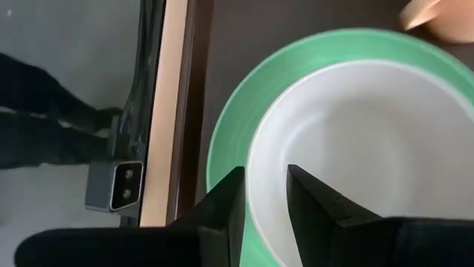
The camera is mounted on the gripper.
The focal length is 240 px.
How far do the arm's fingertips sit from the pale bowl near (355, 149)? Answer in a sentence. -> The separation between the fingertips and the pale bowl near (355, 149) measures 6.0 inches.
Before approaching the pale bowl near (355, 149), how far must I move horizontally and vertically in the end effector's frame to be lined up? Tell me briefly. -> The gripper should go 3.8 inches right and 1.5 inches down.
